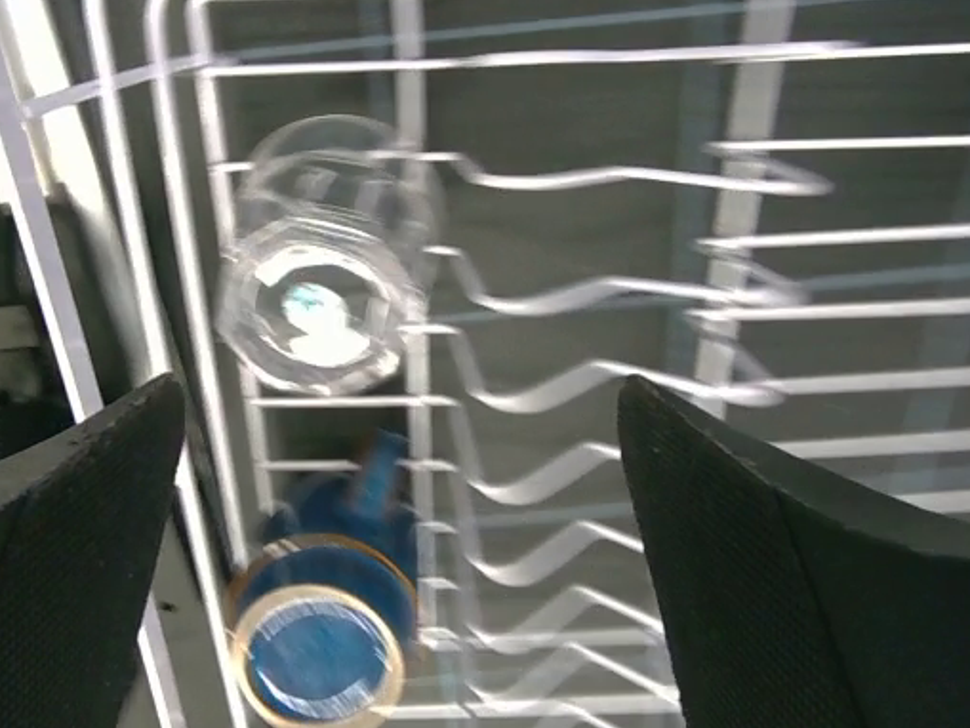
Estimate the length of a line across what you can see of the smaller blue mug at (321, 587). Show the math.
Real span ≈ 5.8 cm
Opposite edges: (231, 587), (414, 587)
Apparent span = 414 - 231 = 183 px
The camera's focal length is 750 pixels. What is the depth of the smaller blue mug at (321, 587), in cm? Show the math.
Distance = focal length × real span / apparent span = 750 × 5.8 / 183 = 23.8 cm
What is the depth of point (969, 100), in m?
0.26
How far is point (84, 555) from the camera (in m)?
0.11
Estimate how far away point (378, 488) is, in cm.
26.0
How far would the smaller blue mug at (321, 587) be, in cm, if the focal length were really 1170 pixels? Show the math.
Distance = focal length × real span / apparent span = 1170 × 5.8 / 183 = 37.1 cm
